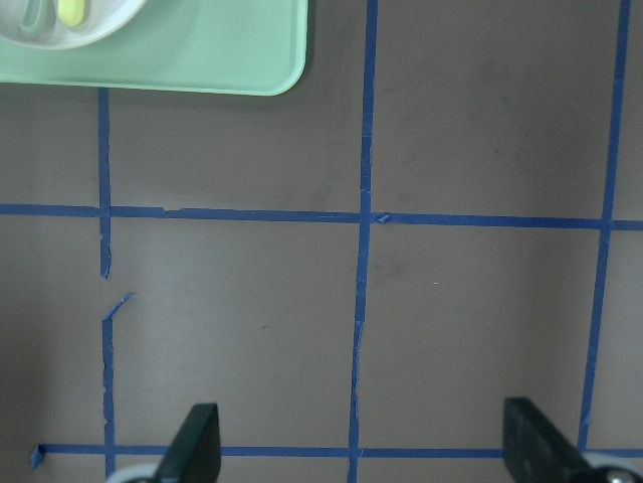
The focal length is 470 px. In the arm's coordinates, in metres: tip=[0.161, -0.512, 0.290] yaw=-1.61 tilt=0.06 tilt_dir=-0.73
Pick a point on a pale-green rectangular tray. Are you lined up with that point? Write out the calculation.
Pale-green rectangular tray: at (197, 45)
Where the gripper would land: (326, 287)
Offset right in the image: about -0.111 m
Offset up in the image: about 0.223 m
Image right, in the arm's axes = (cos(yaw), sin(yaw)) = (cos(-1.61), sin(-1.61)) = (-0.039, -0.999)
Image up, in the arm's axes = (-sin(yaw), cos(yaw)) = (0.999, -0.039)
Move = offset right * image right + offset up * image up = -0.111 * (-0.039, -0.999) + 0.223 * (0.999, -0.039) = (0.227, 0.102) m
Goal = tip + move = (0.161, -0.512) + (0.227, 0.102) = (0.388, -0.410) m
Length of the move = sqrt(0.227^2 + 0.102^2) = 0.249 m
Lined up (within 0.02 m)? 0.249 >= 0.02, so no
